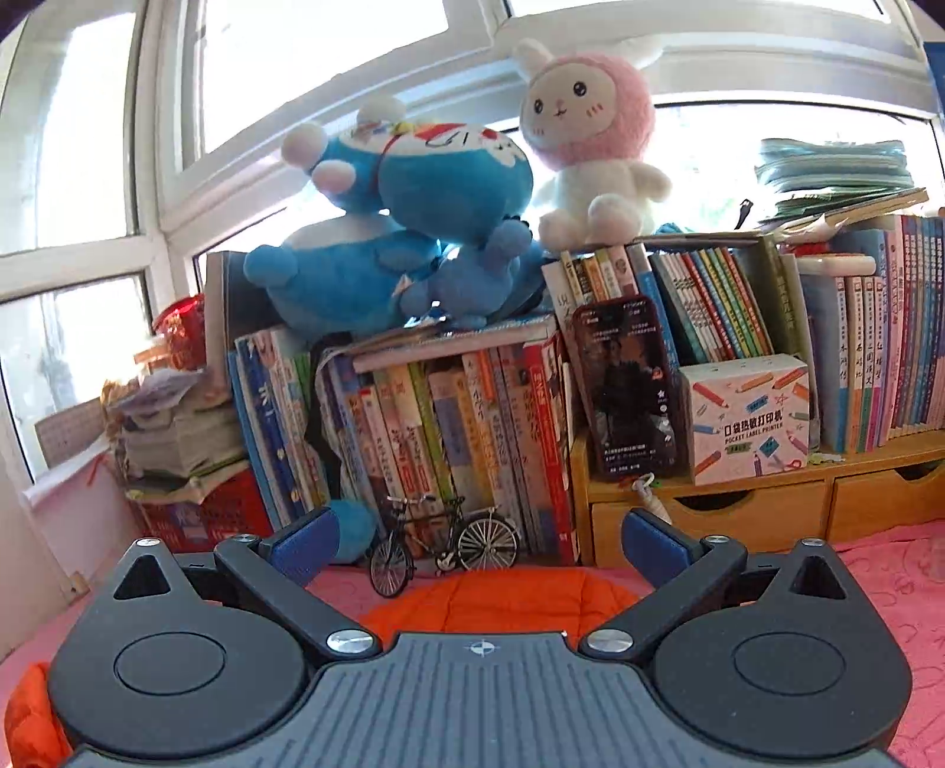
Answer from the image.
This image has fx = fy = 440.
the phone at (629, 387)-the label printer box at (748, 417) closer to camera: label printer box
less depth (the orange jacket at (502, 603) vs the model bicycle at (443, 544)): orange jacket
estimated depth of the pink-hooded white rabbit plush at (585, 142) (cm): 36
